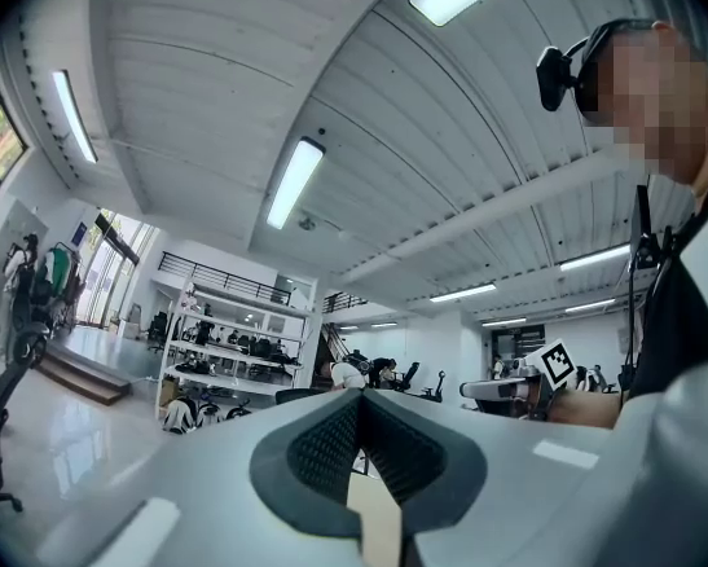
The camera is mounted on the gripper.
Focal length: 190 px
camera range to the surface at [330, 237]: 2826 millimeters.
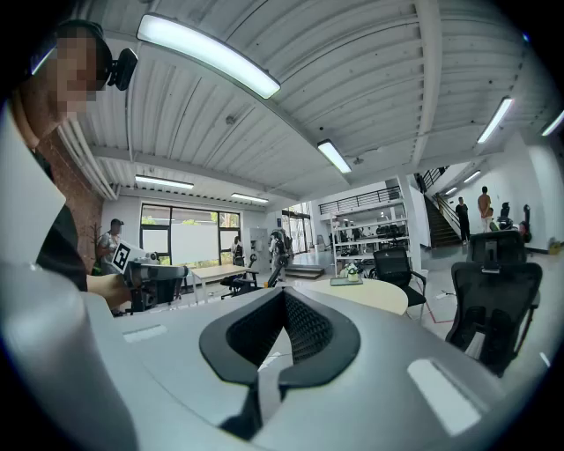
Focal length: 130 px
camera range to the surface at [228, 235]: 4940 millimeters.
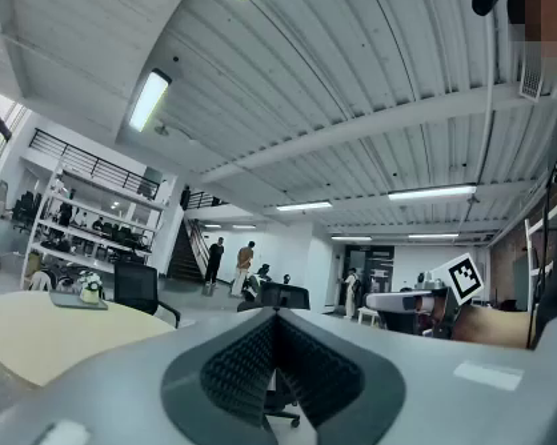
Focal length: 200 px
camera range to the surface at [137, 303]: 1574 millimeters.
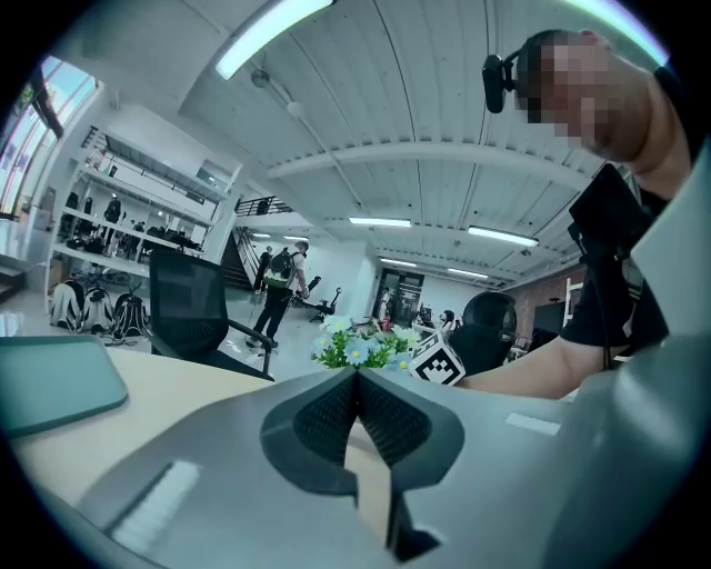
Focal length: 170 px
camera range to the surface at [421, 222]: 3292 millimeters.
